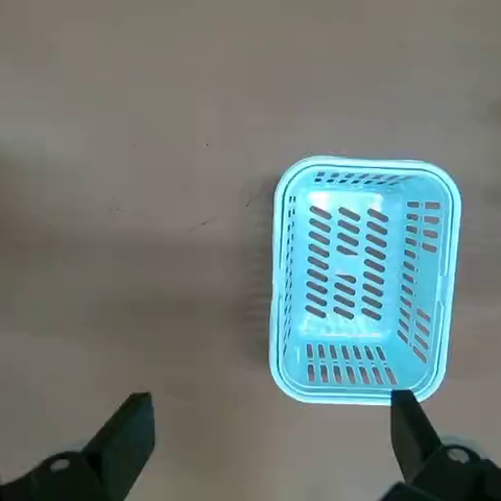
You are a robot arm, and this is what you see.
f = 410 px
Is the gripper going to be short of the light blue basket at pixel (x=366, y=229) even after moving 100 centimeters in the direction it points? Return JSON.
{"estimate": false}
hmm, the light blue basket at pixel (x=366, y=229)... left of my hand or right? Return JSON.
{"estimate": "right"}
